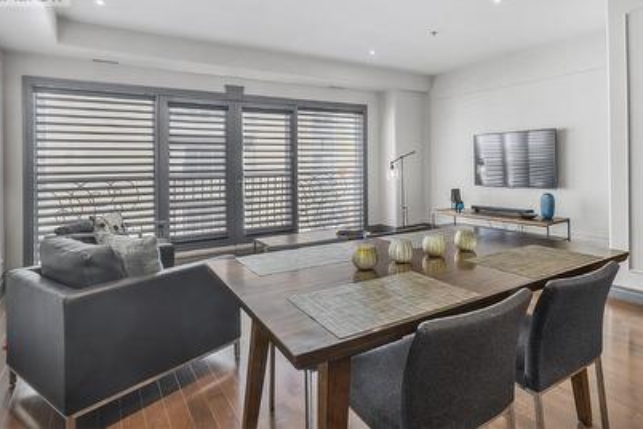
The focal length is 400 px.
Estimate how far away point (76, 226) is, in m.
3.215
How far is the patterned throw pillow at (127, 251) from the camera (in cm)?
204.9
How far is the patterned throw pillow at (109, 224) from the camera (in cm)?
359.8
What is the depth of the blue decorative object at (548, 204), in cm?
452.7
